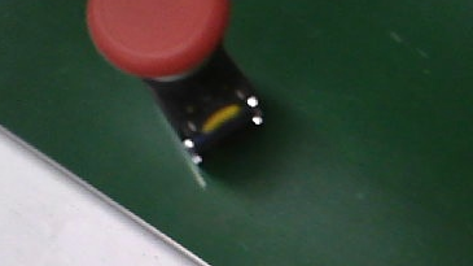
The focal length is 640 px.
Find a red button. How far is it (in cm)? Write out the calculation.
Position in the image: (160, 4)
Opposite edges: (87, 10), (228, 10)
Apparent size = 228 - 87 = 141 px
Actual size ~ 3.8 cm
Distance from the camera = focal length * actual size / apparent size = 640 * 3.8 / 141 = 17.2 cm
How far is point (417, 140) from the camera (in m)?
0.227
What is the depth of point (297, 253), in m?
0.220
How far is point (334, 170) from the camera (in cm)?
22.7
